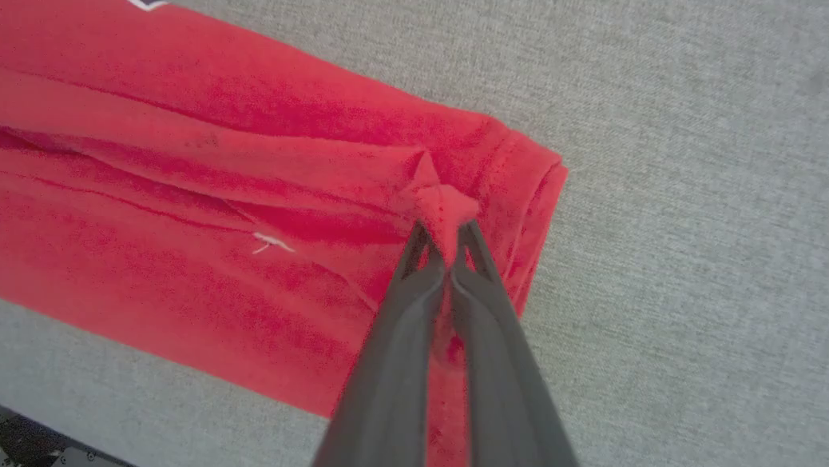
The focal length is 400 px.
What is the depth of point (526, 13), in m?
0.14
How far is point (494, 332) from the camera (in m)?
0.07
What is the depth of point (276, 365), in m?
0.14
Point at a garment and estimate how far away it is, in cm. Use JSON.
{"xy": [159, 135], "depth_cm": 12.4}
